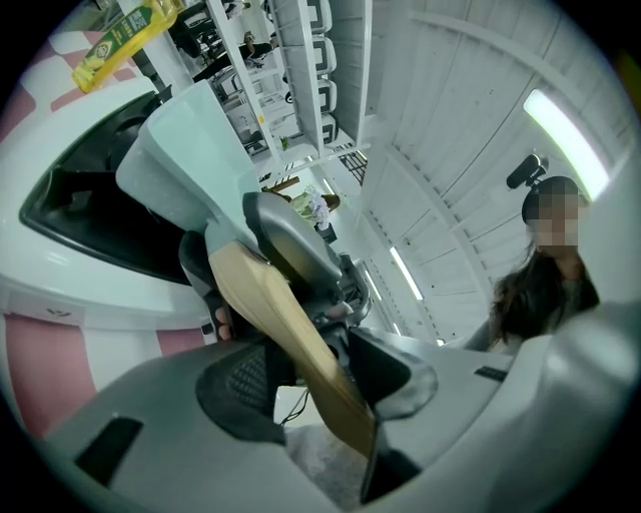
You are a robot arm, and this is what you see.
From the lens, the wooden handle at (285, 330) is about 0.08 m away.
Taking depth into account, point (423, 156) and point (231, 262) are 2.57 m apart.
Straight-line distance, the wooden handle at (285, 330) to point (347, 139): 1.99 m.
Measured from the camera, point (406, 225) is 2.79 m away.
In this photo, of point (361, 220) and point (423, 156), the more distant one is point (361, 220).
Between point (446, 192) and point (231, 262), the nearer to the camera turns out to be point (231, 262).
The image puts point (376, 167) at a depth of 2.56 m.
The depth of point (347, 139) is 1.47 m.
